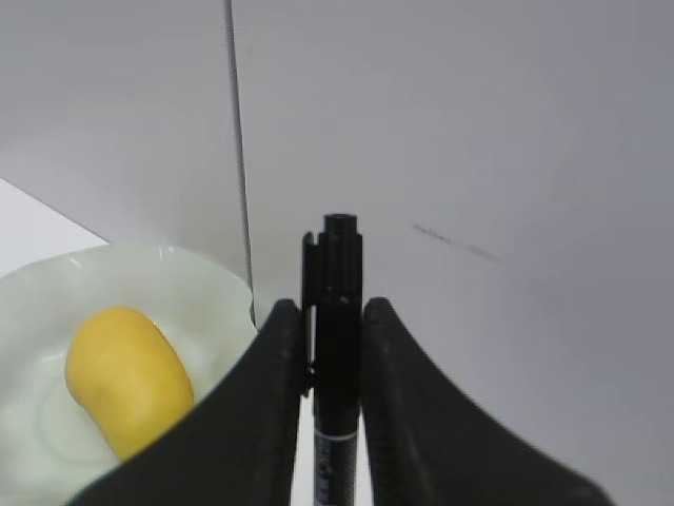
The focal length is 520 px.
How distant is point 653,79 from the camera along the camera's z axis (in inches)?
7.22

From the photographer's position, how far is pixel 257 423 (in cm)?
7.3

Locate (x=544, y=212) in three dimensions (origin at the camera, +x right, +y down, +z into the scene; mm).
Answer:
(91, -9, 230)

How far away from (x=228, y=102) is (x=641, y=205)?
8.88 inches

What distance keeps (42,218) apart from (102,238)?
75 millimetres

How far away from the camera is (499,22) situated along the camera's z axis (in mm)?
204

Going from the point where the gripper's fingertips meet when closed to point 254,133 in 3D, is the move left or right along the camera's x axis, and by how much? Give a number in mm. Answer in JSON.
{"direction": "left", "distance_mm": 50}

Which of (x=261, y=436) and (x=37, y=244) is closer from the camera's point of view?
(x=261, y=436)

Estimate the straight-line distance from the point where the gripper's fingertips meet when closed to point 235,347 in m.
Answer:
0.270

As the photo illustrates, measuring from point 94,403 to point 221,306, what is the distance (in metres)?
0.108

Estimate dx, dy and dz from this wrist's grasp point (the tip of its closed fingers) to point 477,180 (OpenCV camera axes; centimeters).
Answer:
(6.6, -5.0, 12.0)

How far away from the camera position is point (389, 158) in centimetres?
26.4

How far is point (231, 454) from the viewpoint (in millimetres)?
65

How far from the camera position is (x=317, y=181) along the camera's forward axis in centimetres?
30.1

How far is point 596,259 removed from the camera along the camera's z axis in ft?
0.741

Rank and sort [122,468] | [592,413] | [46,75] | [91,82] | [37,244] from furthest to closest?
[37,244] → [46,75] → [91,82] → [592,413] → [122,468]

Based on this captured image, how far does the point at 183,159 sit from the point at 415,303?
193 millimetres

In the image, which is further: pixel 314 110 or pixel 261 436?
pixel 314 110

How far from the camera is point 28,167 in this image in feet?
1.762

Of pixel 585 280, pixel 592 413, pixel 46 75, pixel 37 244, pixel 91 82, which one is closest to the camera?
pixel 585 280

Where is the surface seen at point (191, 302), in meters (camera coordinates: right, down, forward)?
(-0.121, 0.056, 0.423)

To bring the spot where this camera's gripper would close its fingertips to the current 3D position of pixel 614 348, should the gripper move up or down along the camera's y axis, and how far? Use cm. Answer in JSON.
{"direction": "down", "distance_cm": 2.8}

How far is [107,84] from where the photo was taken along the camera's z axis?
1.245ft

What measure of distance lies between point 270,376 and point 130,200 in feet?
1.323

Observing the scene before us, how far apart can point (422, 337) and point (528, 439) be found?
82mm

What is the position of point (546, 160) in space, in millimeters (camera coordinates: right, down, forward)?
(87, -30, 218)
